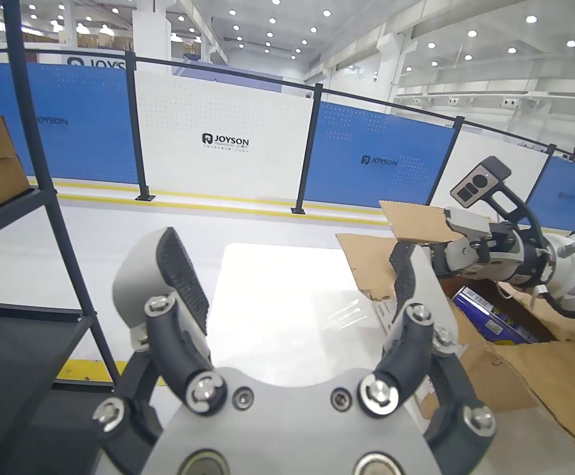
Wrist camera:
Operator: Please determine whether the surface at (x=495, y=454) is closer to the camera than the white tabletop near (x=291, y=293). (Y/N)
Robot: Y
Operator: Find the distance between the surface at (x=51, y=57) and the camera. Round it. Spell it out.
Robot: five feet
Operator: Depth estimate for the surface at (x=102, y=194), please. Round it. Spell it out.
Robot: seven feet
